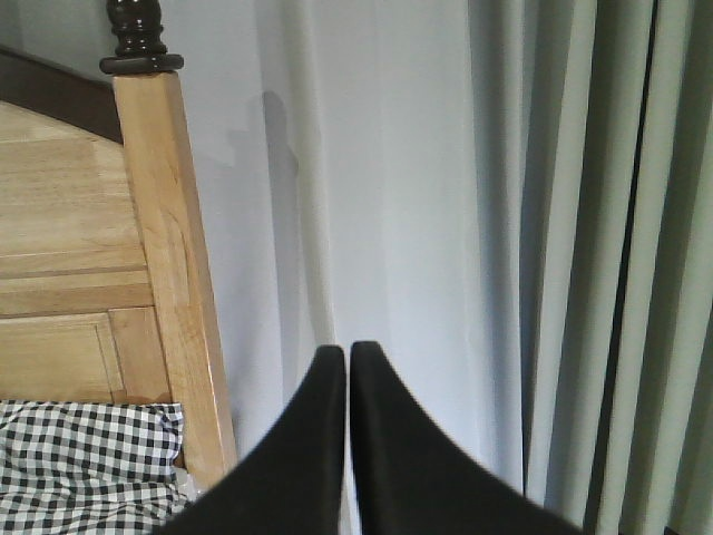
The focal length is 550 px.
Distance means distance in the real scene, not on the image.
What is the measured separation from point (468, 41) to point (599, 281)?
0.459 meters

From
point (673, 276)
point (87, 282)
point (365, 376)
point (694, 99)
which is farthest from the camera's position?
point (673, 276)

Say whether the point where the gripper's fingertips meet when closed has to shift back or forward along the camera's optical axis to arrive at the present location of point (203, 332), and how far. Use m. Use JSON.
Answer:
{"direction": "forward", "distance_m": 0.614}

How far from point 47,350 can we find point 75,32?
1.433 feet

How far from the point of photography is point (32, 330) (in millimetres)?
745

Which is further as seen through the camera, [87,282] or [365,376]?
[87,282]

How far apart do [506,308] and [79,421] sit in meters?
0.664

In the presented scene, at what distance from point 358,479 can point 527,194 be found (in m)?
0.857

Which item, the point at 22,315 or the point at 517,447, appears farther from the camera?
the point at 517,447

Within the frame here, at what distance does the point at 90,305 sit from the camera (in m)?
0.735

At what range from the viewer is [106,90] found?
65.5 cm

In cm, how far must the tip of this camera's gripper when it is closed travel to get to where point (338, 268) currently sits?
66.0

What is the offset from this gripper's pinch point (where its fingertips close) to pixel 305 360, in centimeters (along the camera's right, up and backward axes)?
(-6.2, -15.4, -74.2)

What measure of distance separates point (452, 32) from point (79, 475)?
75.5 centimetres

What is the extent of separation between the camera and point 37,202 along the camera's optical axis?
2.280 feet

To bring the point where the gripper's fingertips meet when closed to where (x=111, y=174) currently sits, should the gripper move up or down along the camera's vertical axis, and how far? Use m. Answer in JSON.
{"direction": "up", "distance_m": 0.114}

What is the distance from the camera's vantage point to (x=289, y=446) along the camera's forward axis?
0.079 meters

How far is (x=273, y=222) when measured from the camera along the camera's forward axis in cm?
84.2

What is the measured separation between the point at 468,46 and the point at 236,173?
36.9cm

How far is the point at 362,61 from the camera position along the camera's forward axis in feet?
2.453

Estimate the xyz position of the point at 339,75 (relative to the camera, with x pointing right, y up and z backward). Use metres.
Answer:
(-0.008, 0.225, -0.741)

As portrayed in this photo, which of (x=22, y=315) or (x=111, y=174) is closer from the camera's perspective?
(x=111, y=174)

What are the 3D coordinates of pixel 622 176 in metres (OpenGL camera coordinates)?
(0.428, 0.103, -0.861)

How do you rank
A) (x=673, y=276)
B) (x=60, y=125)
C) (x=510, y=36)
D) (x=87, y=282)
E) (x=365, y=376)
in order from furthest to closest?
(x=673, y=276) > (x=510, y=36) > (x=87, y=282) > (x=60, y=125) > (x=365, y=376)

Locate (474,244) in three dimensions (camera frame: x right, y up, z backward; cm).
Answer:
(18.8, -0.2, -80.9)

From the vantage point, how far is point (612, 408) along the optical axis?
986 millimetres

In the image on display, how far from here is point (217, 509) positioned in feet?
0.207
